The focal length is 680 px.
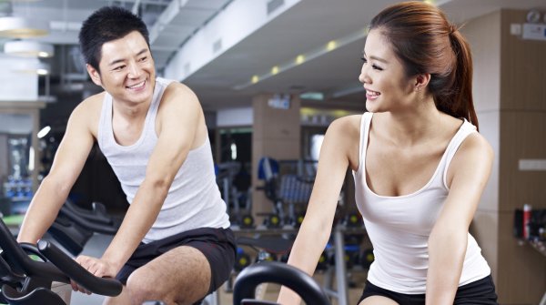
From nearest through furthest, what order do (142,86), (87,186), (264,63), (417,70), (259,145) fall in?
(417,70)
(142,86)
(264,63)
(259,145)
(87,186)

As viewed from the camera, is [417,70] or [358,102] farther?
[358,102]

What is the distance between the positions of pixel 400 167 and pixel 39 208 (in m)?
0.96

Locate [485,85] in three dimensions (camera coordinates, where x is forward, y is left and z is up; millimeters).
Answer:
(6133, -1912, 606)

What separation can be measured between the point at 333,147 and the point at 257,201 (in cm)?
1207

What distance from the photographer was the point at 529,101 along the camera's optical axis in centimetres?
607

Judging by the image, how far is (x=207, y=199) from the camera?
1.92 meters

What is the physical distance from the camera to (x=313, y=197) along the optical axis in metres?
1.47

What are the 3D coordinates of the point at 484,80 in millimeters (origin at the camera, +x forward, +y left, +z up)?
(6145, -1907, 648)

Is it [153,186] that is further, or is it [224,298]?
[224,298]

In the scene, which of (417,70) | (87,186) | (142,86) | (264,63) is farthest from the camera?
(87,186)

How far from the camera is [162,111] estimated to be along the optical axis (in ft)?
5.88

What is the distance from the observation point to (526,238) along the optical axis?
18.8 feet

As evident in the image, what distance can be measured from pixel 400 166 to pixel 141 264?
0.79 metres

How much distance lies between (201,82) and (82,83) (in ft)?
11.4

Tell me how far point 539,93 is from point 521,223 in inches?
47.0

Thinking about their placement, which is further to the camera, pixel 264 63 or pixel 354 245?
pixel 264 63

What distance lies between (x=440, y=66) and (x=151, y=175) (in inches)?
27.8

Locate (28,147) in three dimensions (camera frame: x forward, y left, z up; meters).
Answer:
(12.41, 4.45, 0.10)

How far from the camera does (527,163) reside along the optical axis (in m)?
6.10

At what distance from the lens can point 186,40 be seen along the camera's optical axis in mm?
11328

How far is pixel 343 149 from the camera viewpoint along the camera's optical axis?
1.53m

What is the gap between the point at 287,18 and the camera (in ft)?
21.5
